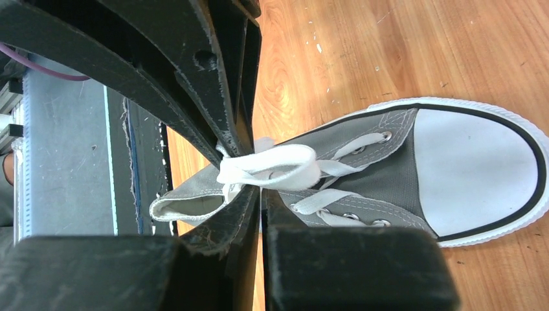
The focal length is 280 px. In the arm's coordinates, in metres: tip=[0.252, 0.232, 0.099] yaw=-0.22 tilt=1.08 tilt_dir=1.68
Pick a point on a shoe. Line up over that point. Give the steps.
Shoe: pixel (426, 163)
Spot straight below the gripper: (322, 186)
Gap right in the image: about 0.077 m
Gap up in the image: about 0.011 m
Image right, in the arm's axes = (cos(yaw), sin(yaw)) = (cos(-0.22), sin(-0.22)) = (0.976, -0.218)
Image up, in the arm's axes = (-sin(yaw), cos(yaw)) = (0.218, 0.976)
Move = gap right * image right + gap up * image up = 0.077 * (0.976, -0.218) + 0.011 * (0.218, 0.976) = (0.078, -0.006) m
Target = tip + move = (0.252, 0.232) + (0.078, -0.006) = (0.330, 0.226) m
Length of the move = sqrt(0.078^2 + (-0.006)^2) = 0.078 m
Lined up already (within 0.02 m)? 0.078 >= 0.02, so no
